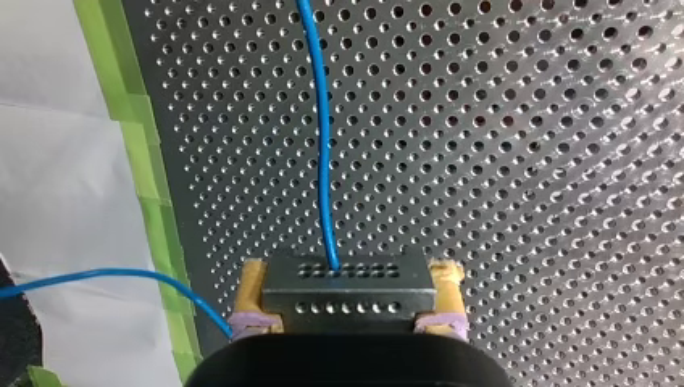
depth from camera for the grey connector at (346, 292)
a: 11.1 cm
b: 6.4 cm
a
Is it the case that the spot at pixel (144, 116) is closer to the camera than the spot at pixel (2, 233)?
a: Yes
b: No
a
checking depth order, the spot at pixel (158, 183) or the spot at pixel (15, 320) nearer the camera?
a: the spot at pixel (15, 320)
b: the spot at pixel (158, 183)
b
